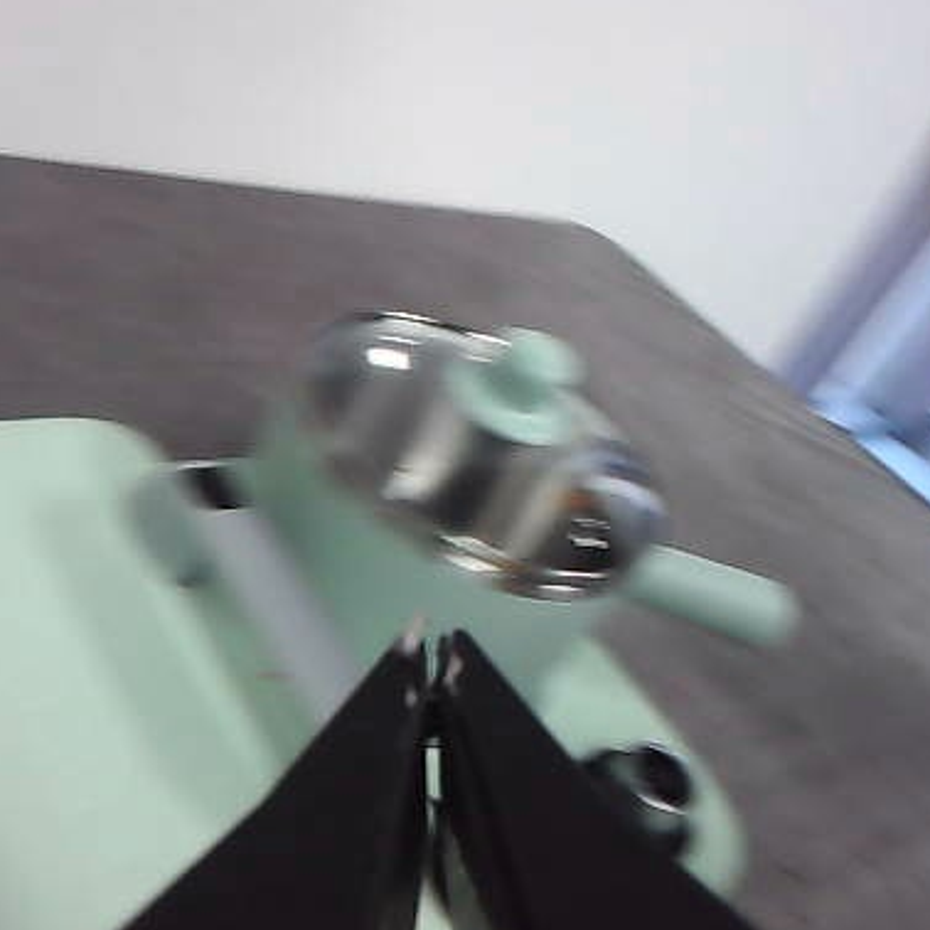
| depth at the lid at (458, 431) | 0.41 metres |
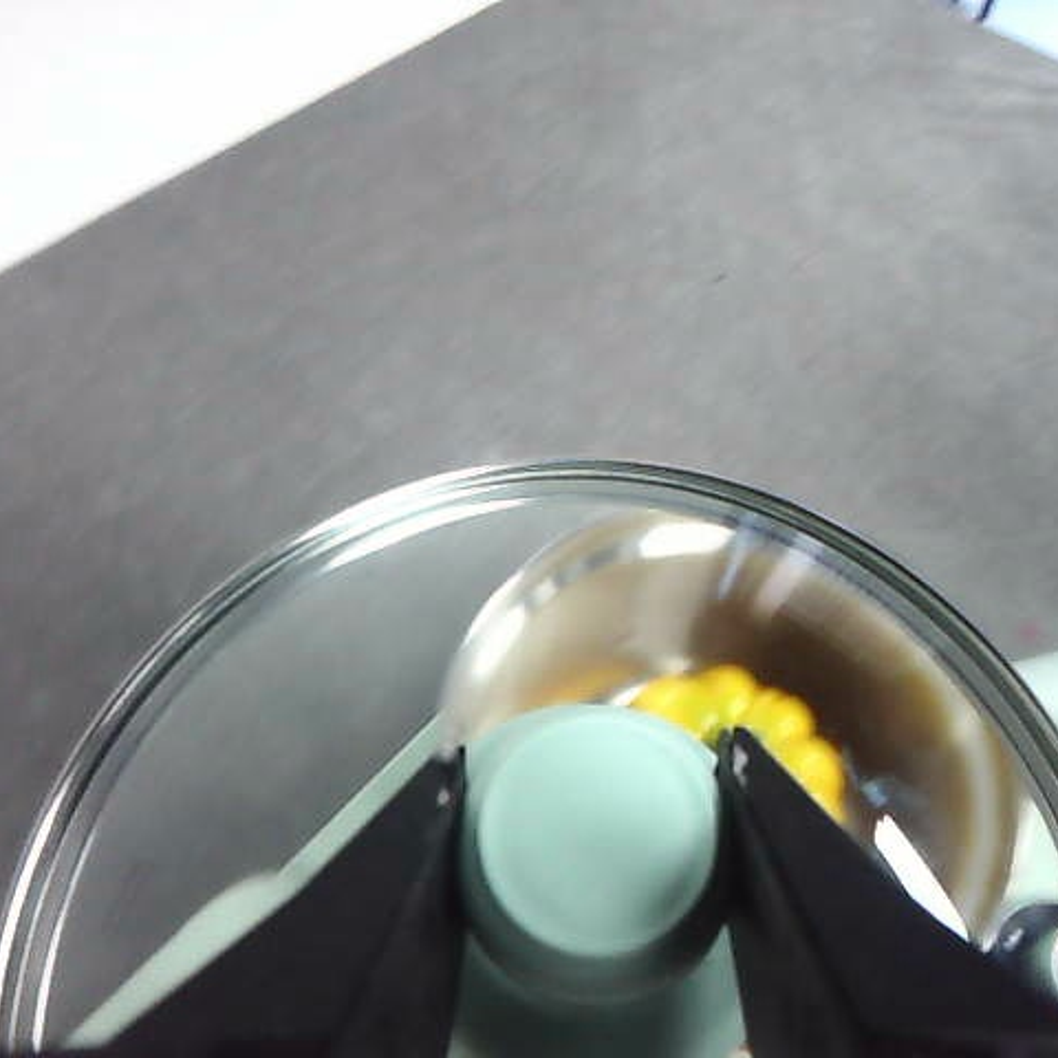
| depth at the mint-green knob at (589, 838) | 0.10 metres |
